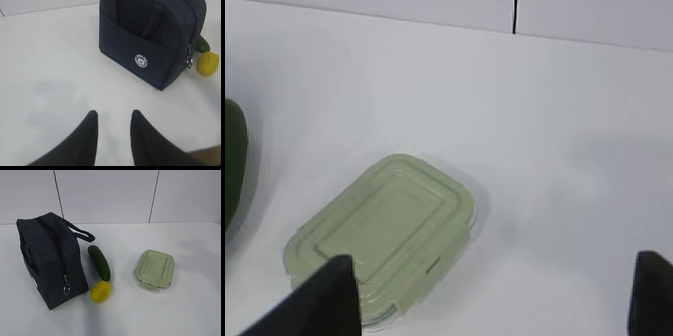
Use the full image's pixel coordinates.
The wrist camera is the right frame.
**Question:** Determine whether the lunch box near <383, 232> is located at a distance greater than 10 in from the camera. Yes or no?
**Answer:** yes

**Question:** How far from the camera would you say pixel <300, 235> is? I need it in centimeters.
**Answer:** about 44.2 cm

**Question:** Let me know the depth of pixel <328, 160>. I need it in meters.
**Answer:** about 0.563 m

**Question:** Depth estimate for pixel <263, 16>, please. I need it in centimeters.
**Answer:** about 71.2 cm

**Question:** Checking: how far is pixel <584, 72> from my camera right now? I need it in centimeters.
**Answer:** about 61.9 cm

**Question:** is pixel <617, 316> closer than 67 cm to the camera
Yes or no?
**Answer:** yes

